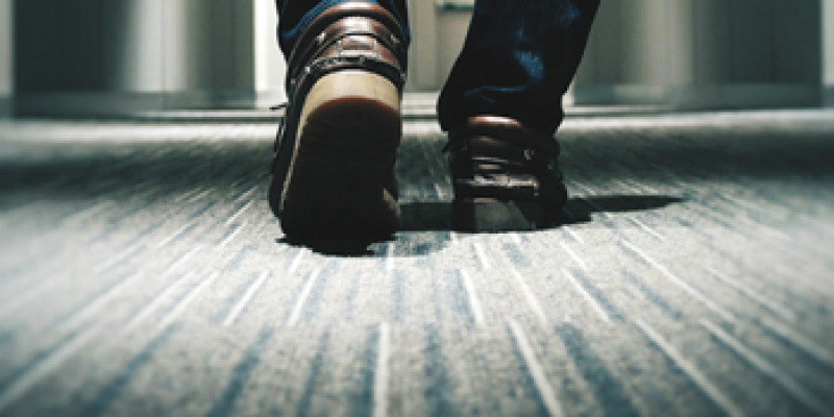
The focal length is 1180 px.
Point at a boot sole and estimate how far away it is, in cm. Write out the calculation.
Pixel: (345, 162)
Edges: (326, 239), (362, 72)
Apparent size = sqrt((362 - 326)**2 + (239 - 72)**2) = 171 px
Real size ~ 14.2 cm
Depth = focal length * real size / apparent size = 1180 * 14.2 / 171 = 98.0 cm
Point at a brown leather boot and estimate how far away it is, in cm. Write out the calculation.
Pixel: (504, 176)
Edges: (459, 128), (549, 226)
Apparent size = sqrt((549 - 459)**2 + (226 - 128)**2) = 133 px
Real size ~ 12.6 cm
Depth = focal length * real size / apparent size = 1180 * 12.6 / 133 = 111.8 cm
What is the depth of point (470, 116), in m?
1.146
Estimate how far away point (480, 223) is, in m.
1.095
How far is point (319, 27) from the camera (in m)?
1.051
